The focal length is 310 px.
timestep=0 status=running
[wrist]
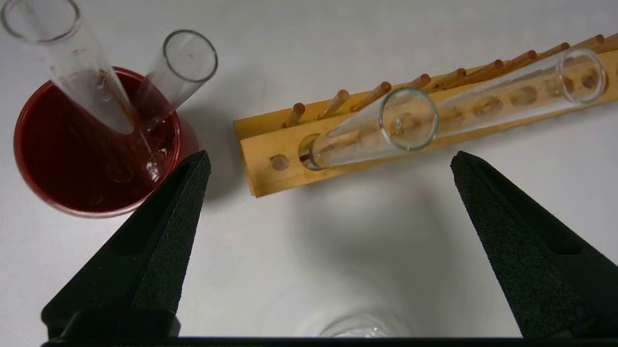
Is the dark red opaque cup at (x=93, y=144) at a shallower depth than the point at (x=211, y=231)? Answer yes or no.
yes

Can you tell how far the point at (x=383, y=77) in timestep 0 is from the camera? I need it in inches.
11.2 inches or so.

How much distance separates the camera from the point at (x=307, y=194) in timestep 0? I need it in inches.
The camera is 10.5 inches from the point at (x=307, y=194) in timestep 0.

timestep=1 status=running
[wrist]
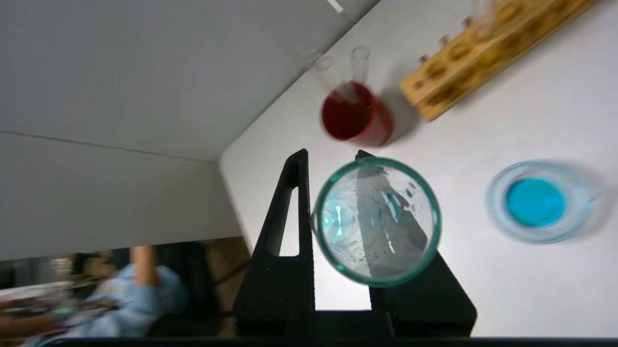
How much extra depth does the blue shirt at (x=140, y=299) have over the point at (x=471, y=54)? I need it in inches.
The gap is 23.9 inches.

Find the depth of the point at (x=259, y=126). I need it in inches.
Its depth is about 24.7 inches.

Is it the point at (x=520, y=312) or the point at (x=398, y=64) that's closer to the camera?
That would be the point at (x=520, y=312).

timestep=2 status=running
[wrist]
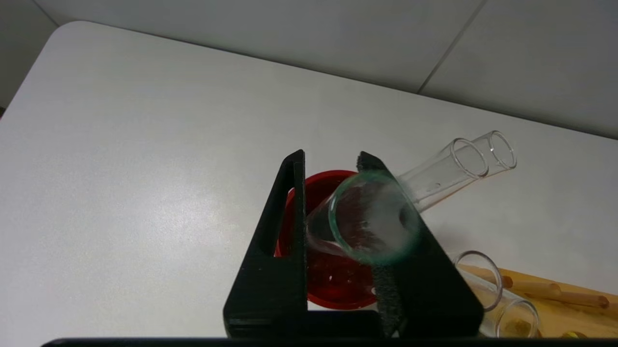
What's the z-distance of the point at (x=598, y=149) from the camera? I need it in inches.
Close to 12.2 inches.

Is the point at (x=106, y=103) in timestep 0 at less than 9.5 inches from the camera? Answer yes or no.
yes

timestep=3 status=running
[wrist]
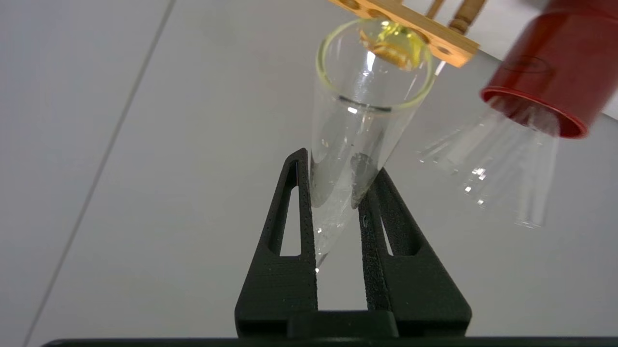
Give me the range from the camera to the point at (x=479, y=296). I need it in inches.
17.4 inches, roughly.

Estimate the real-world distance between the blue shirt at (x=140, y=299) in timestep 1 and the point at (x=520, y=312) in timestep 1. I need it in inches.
About 38.6 inches apart.

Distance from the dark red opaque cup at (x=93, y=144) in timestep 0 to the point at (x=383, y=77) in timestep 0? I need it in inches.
About 9.2 inches apart.

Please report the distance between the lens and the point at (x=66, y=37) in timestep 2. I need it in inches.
The depth is 12.9 inches.

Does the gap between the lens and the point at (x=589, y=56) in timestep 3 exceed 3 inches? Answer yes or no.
yes

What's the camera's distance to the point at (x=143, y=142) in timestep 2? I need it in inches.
11.6 inches from the camera.

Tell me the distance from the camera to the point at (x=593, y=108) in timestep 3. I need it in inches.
Somewhere near 8.5 inches.

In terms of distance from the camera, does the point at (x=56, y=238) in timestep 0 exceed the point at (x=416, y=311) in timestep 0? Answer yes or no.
no

